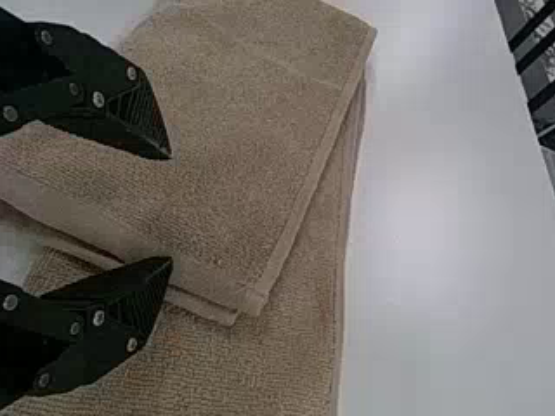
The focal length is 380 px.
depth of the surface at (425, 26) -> approx. 477 millimeters
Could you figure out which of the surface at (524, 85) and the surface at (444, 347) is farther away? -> the surface at (524, 85)
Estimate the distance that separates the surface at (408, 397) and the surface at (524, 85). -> approx. 2769 millimeters
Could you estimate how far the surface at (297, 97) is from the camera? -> approx. 300 millimeters
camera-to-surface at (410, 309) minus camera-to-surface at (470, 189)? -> approx. -88 millimeters
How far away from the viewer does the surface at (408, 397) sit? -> approx. 223 millimeters
